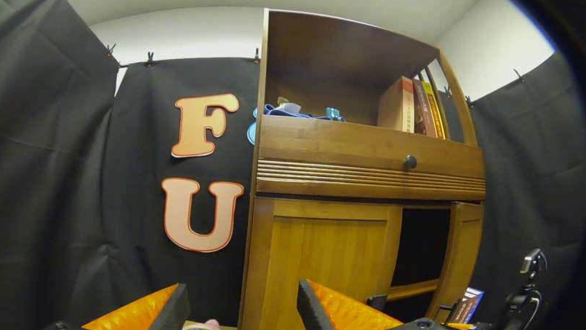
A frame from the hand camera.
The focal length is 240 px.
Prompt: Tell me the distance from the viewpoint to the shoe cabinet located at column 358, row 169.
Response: Roughly 384 millimetres.

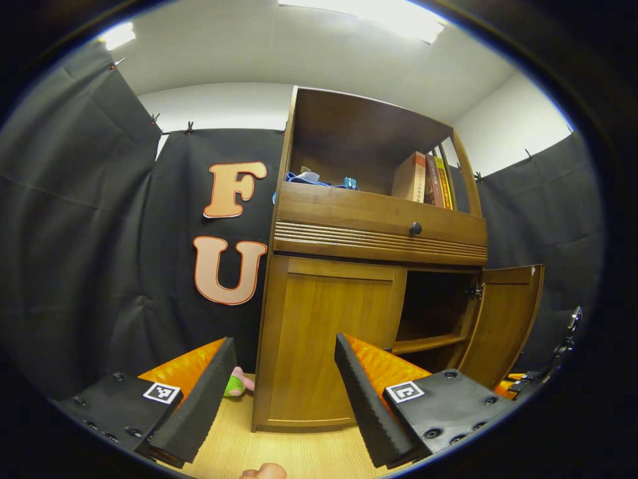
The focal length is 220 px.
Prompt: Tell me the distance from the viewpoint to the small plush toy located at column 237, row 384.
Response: Roughly 549 millimetres.

